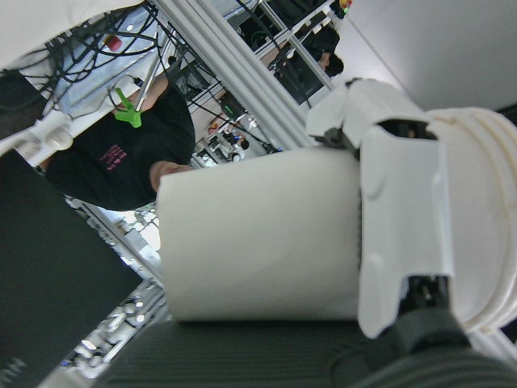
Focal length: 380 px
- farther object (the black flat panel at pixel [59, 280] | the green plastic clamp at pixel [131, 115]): green plastic clamp
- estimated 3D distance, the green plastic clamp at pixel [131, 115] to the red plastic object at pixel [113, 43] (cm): 35
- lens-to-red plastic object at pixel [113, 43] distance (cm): 71
